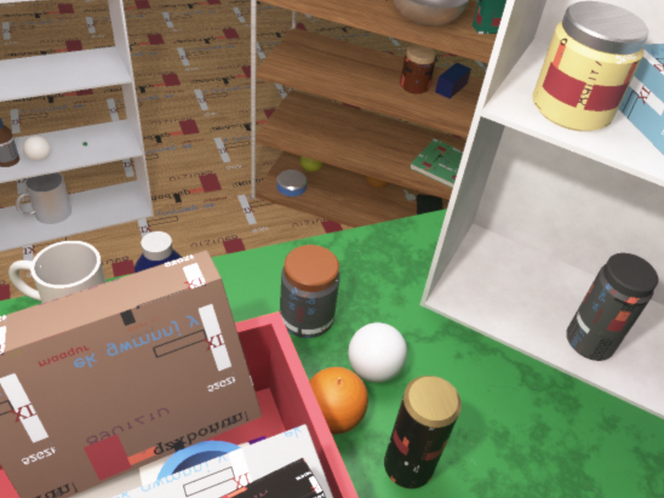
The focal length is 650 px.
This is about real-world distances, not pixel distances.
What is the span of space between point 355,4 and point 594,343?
981 millimetres

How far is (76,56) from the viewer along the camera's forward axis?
1.501 m

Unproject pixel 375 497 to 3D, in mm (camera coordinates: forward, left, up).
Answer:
(653, -44, -249)

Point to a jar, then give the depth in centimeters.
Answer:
(612, 305), 71.0 centimeters

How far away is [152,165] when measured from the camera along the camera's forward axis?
6.222 ft

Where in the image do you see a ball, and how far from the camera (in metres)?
(377, 353), 0.701 metres

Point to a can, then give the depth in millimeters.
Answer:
[421, 430], 576 millimeters

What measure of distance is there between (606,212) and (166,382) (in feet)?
1.901

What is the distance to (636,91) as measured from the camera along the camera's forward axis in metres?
0.609

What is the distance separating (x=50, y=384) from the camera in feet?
1.682

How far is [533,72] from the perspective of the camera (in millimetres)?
674

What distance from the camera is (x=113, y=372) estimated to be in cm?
52.8

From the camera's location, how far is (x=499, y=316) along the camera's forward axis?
82.0 centimetres

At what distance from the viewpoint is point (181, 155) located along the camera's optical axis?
6.359ft

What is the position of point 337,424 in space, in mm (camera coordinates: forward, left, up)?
(660, -6, -177)

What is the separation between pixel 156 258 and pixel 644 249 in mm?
602
